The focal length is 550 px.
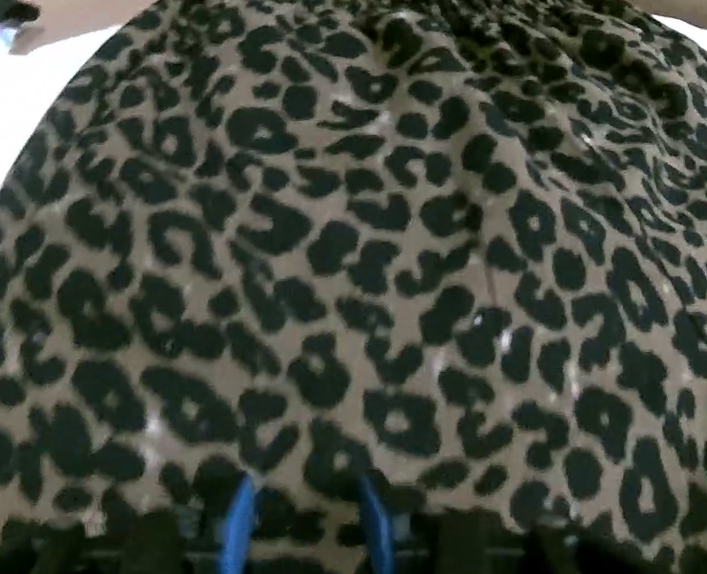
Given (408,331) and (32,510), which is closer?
(32,510)

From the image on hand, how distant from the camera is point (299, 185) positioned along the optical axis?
0.217m

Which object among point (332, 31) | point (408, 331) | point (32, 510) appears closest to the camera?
point (32, 510)

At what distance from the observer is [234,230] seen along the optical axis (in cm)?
19.6

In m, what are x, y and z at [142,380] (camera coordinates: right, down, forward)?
(-0.070, 0.031, 0.171)

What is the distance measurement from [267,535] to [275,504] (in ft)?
0.035

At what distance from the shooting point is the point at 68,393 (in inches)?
6.44

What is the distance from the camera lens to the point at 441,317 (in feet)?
0.638

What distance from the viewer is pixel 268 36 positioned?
248 millimetres

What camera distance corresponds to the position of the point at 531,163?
22.0 cm

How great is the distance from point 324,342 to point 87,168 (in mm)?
116

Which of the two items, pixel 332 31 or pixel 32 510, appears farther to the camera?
pixel 332 31

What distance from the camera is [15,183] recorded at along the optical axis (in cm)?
19.0

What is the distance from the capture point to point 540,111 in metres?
0.250

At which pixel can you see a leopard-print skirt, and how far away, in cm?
[383,253], 20.5 cm

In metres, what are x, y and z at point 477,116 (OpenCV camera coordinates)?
(0.054, -0.074, 0.223)

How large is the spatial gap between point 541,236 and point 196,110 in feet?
0.528

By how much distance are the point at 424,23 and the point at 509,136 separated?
0.293 feet
